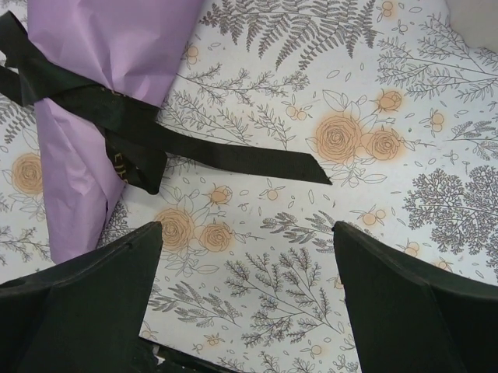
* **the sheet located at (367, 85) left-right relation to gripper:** right
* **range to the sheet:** 27 centimetres
